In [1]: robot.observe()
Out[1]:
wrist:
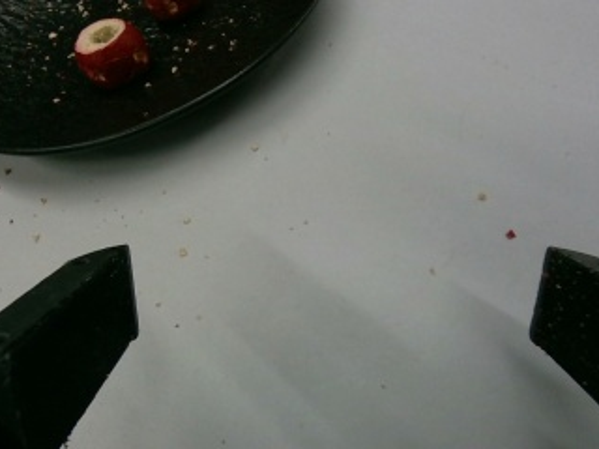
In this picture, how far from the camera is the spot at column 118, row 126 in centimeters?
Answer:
15.2 centimeters
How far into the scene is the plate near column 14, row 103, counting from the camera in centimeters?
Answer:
18.6 centimeters
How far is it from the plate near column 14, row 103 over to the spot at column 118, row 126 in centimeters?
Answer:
7.5 centimeters
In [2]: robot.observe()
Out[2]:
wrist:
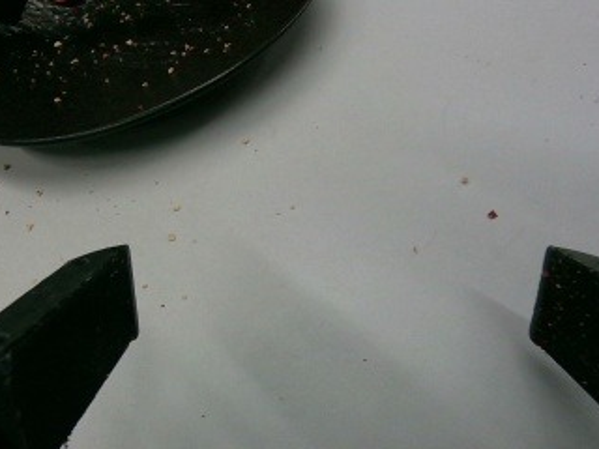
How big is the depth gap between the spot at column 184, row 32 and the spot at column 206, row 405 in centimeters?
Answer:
10.0 centimeters
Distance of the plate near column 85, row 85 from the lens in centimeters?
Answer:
19.8 centimeters
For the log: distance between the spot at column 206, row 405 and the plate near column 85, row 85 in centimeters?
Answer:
16.8 centimeters
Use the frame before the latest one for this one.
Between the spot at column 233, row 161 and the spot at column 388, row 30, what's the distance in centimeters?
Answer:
9.4 centimeters
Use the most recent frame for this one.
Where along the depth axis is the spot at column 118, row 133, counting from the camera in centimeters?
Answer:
18.7 centimeters
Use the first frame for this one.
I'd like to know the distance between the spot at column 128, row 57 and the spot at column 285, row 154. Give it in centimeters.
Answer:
8.3 centimeters
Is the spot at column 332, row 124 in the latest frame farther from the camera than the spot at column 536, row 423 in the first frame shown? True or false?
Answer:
true
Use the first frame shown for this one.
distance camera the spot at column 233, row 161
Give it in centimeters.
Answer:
16.1 centimeters
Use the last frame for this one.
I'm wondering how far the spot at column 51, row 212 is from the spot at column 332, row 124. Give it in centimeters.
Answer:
12.1 centimeters
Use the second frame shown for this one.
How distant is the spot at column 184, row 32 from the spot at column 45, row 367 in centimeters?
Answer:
19.4 centimeters
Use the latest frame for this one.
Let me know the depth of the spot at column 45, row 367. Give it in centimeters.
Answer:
6.0 centimeters
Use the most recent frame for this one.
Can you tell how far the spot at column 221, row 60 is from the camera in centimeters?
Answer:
17.6 centimeters
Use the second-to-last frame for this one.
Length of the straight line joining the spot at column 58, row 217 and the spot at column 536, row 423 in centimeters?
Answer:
17.6 centimeters
